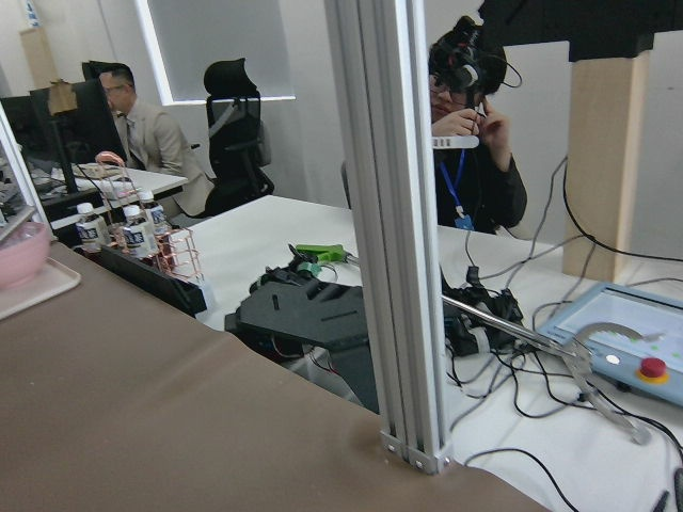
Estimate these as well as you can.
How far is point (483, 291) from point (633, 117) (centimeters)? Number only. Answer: 36.3
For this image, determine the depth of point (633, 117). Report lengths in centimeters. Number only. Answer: 78.5
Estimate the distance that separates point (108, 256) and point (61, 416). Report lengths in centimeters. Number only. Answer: 49.0
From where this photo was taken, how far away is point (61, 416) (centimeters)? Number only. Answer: 63.4
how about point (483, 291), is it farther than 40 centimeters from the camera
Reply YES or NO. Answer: YES.
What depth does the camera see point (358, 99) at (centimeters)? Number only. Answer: 34.6
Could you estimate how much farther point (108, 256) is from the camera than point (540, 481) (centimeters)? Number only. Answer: 50.6
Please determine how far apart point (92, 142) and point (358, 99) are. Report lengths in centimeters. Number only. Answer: 198.7
